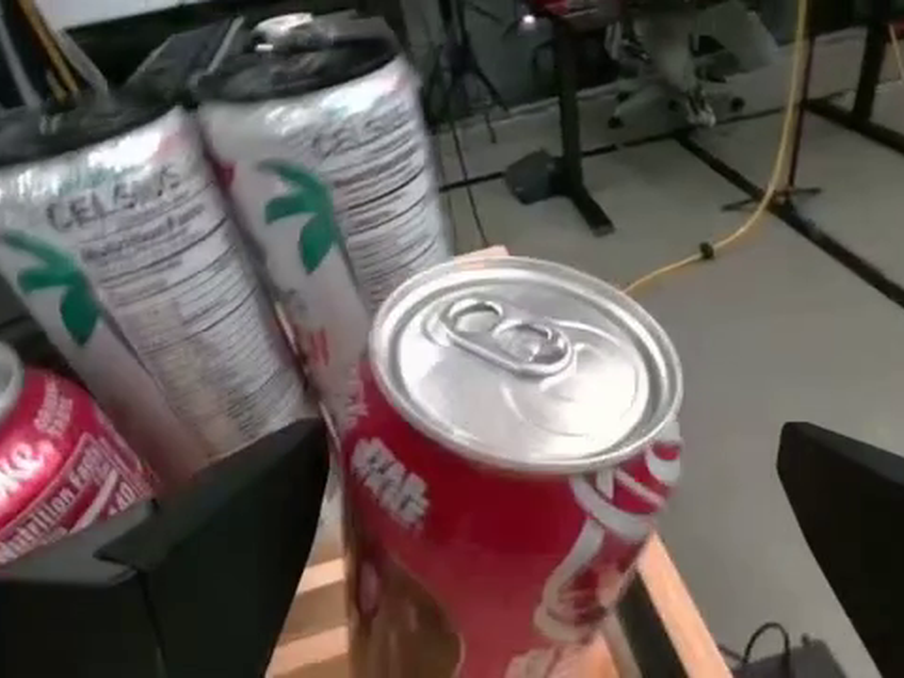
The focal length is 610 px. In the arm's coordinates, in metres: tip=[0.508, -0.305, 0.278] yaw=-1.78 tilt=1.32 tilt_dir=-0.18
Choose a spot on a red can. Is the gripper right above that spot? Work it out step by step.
Red can: at (19, 468)
Spot straight below the gripper: (570, 441)
Error right in the picture ≈ -0.102 m
Error up in the picture ≈ -0.001 m
Picture right, in the arm's axes = (cos(yaw), sin(yaw)) = (cos(-1.78), sin(-1.78)) = (-0.208, -0.978)
Picture up, in the arm's axes = (-sin(yaw), cos(yaw)) = (0.978, -0.208)
Move = error right × picture right + error up × picture up = -0.102 × (-0.208, -0.978) + (-0.001) × (0.978, -0.208) = (0.020, 0.100) m
Target = tip + move = (0.508, -0.305) + (0.020, 0.100) = (0.528, -0.205) m
Length of the move = √(0.020² + 0.100²) = 0.102 m
Lined up (within 0.02 m)? 0.102 ≥ 0.02, so no
